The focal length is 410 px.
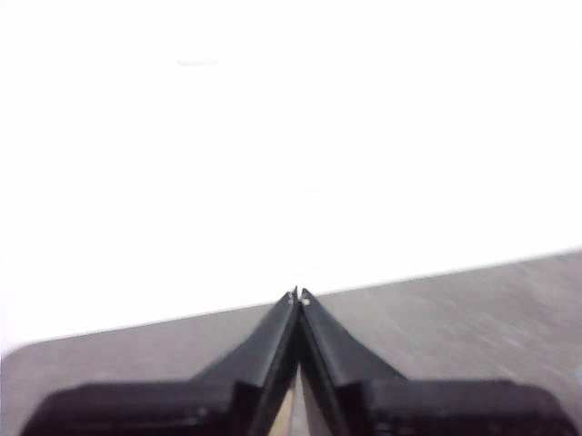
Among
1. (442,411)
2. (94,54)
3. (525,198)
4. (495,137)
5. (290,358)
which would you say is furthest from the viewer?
(525,198)

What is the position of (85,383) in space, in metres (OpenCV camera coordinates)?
(-0.319, 0.249, 0.625)

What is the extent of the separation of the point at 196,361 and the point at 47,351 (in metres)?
0.28

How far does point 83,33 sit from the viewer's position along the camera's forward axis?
0.62 m

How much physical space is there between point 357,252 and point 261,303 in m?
0.22

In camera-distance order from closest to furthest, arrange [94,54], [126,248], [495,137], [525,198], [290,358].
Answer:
[290,358] < [94,54] < [126,248] < [495,137] < [525,198]

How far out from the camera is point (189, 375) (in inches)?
24.83

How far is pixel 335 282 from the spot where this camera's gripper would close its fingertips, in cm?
73.5

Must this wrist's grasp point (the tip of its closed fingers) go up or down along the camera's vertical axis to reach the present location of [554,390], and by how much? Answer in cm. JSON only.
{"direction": "down", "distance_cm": 20.7}

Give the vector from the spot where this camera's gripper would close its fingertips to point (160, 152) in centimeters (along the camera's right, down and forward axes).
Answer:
(-23.0, -13.9, 56.1)

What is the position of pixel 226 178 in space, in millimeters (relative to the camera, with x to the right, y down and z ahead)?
(-126, -72, 733)

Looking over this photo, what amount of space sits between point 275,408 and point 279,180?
678 millimetres

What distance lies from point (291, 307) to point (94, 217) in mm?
679

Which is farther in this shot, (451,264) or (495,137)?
(451,264)

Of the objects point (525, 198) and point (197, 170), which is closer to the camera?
point (197, 170)

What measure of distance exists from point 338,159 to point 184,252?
0.33 metres

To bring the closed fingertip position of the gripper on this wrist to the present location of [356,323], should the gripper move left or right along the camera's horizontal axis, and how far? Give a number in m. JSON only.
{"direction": "right", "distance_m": 0.105}

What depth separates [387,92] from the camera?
0.76m

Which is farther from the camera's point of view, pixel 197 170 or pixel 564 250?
pixel 564 250

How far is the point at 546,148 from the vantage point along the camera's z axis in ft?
2.89

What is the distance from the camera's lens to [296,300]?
0.12m

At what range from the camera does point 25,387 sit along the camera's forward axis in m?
0.62

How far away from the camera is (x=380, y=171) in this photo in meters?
0.80

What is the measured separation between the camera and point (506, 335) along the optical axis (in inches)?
26.97

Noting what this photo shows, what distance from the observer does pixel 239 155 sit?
2.385ft

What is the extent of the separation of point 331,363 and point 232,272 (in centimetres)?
72.2

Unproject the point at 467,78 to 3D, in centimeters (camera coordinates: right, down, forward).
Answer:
(32.4, -26.8, 79.1)
